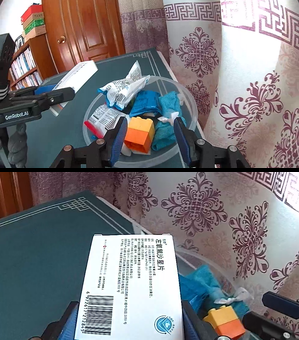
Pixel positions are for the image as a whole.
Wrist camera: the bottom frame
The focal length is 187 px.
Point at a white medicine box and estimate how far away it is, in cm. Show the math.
Pixel: (129, 296)
Edge pixels: (80, 305), (181, 304)
Span in the image = √((181 - 80)² + (305 - 304)²) = 101 px
True span ≈ 6.2 cm
Distance from the camera = focal length · true span / span in the image = 187 · 6.2 / 101 = 11.5 cm
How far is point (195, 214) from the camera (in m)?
0.375
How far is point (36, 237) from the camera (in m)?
0.355
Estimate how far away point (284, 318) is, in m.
0.276
